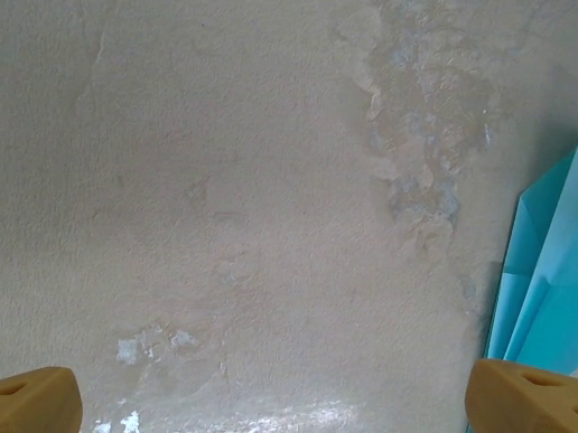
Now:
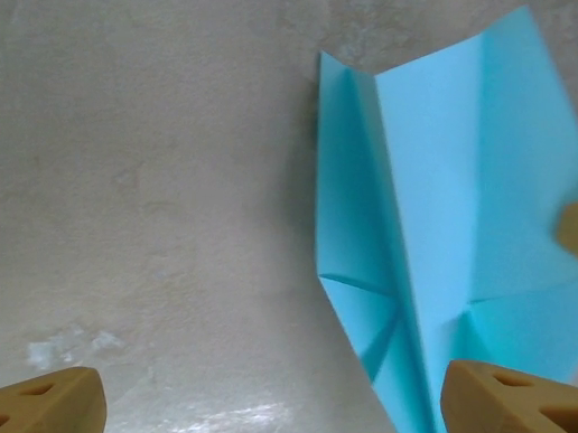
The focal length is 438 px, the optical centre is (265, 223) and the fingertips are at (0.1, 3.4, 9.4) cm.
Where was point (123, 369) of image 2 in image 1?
[199, 365]
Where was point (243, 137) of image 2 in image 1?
[301, 147]
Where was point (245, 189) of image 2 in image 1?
[305, 196]
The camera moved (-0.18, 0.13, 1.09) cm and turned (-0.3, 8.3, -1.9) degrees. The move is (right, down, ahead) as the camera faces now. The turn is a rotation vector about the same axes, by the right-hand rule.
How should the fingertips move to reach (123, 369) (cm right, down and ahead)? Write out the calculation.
Match in image 1: (199, 365)
Lens distortion: small
Without the rotation = (199, 365) rotated by (0.3, -8.3, 1.9) degrees = (127, 364)
Shift in y = 364 - 369 = -5 px, too small to triangulate
Depth by eye ≈ 15.2 cm
Right of the camera = (x - centre x) · depth / focal length = (123 - 265) · 15.2 / 438 = -4.9 cm
Down from the camera = (y - centre y) · depth / focal length = (369 - 223) · 15.2 / 438 = 5.1 cm
Offset = (right, down, depth) - fingertips = (-4.9, 5.1, 15.2) - (0.1, 3.4, 9.4) = (-5.0, 1.7, 5.8) cm
Between the fingers? no
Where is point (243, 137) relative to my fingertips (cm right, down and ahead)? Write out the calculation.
Match in image 1: (301, 147)
Lens distortion: small
Without the rotation = (301, 147) rotated by (0.3, -8.3, 1.9) degrees = (240, 145)
Shift in y = 145 - 137 = 8 px, too small to triangulate
Depth by eye ≈ 17.1 cm
Right of the camera = (x - centre x) · depth / focal length = (243 - 265) · 17.1 / 438 = -0.9 cm
Down from the camera = (y - centre y) · depth / focal length = (137 - 223) · 17.1 / 438 = -3.4 cm
Offset = (right, down, depth) - fingertips = (-0.9, -3.4, 17.1) - (0.1, 3.4, 9.4) = (-1.0, -6.8, 7.7) cm
Between the fingers? no
